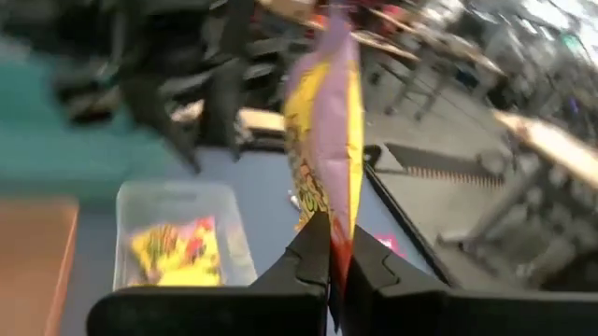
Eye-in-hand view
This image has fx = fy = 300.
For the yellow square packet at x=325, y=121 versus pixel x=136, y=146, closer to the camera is the yellow square packet at x=325, y=121.
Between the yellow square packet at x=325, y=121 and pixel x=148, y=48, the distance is 19 centimetres.
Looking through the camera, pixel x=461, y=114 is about 446 centimetres away.
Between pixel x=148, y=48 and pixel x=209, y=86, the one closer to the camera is pixel x=148, y=48.
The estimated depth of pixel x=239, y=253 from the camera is 38 centimetres.
